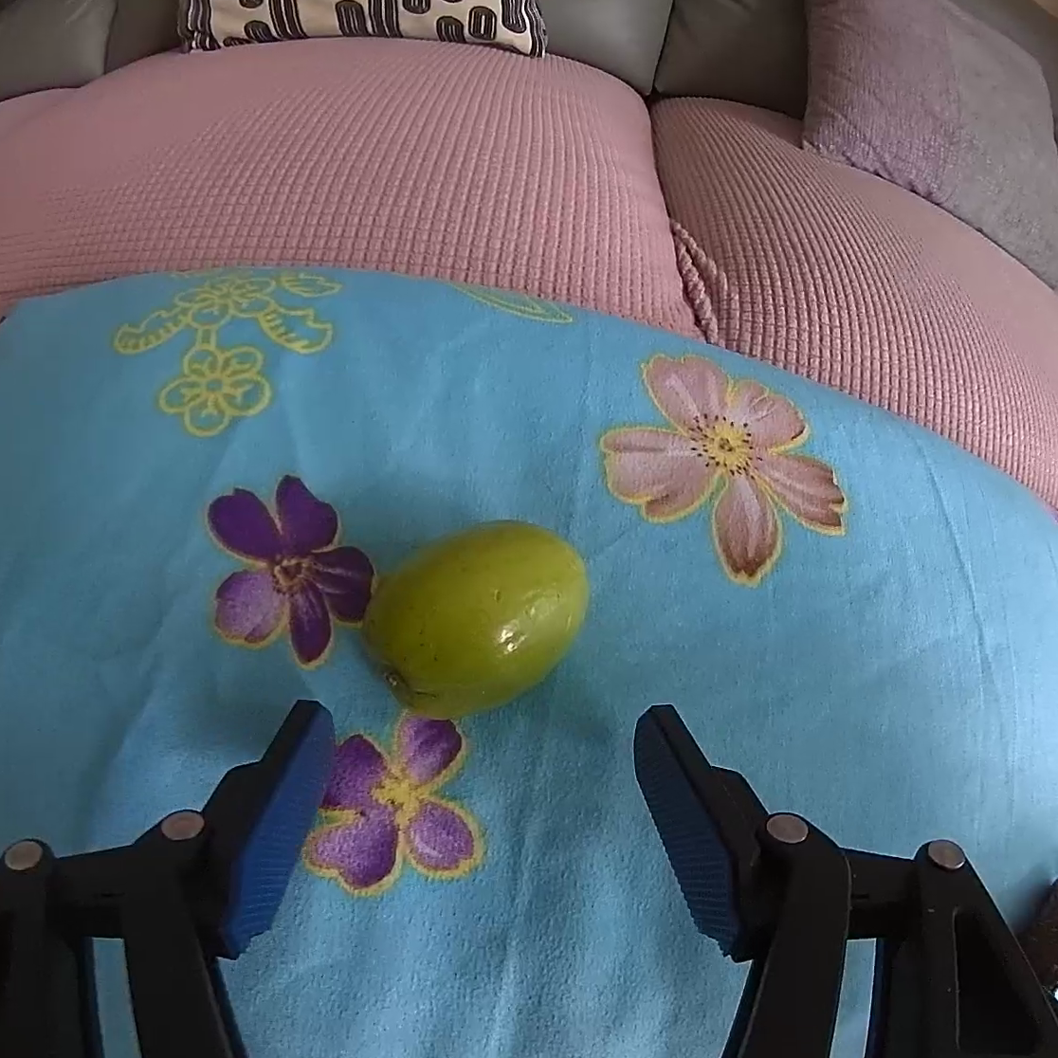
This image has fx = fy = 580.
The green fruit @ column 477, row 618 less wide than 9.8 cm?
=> Yes
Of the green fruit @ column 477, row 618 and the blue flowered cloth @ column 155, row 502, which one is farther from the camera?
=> I think the blue flowered cloth.
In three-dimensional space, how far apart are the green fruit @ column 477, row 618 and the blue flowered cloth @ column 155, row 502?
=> About 9.5 cm, straight-line.
